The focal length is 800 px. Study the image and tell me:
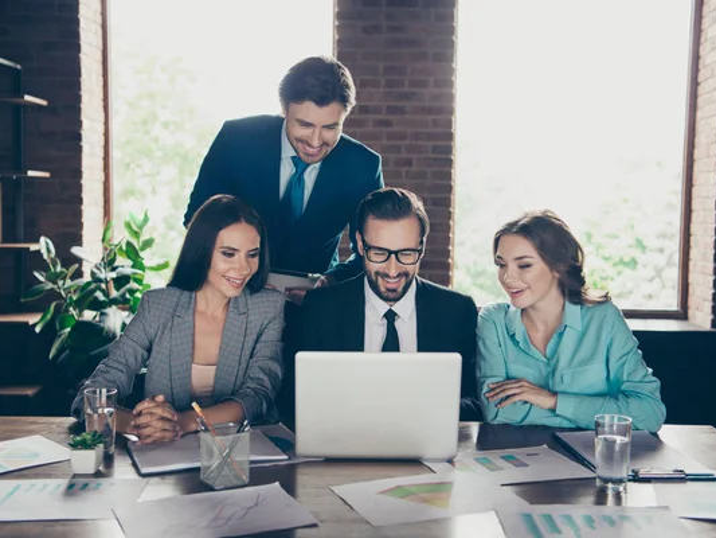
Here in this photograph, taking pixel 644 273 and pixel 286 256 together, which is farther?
pixel 644 273

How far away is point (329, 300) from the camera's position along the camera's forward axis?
8.09 ft

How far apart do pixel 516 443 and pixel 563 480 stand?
26 cm

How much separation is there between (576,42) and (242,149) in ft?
8.32

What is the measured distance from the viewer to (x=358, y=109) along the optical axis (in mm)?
4270

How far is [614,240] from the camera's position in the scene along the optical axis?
4.57 metres

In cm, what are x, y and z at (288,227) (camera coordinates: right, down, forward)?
(-25, -15, 283)

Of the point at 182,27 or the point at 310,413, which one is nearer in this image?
the point at 310,413

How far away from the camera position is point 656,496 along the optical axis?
158 centimetres

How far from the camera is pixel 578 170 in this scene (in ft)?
15.0

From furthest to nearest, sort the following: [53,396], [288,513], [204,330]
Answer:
[53,396] → [204,330] → [288,513]

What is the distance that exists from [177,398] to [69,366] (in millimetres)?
1636

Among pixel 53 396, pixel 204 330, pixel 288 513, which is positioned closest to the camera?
pixel 288 513

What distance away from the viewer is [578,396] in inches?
82.5

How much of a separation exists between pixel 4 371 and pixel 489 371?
9.73 feet

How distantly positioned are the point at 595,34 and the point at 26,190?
128 inches

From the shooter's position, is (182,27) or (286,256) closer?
(286,256)

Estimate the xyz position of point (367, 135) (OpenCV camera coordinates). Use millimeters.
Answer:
(50, -715, 4282)

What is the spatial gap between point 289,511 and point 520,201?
134 inches

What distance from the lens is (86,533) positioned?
1.39m

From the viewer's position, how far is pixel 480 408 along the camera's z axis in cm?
236

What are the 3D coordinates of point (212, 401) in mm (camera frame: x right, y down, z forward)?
(-432, 394, 2378)

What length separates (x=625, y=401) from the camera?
6.91ft
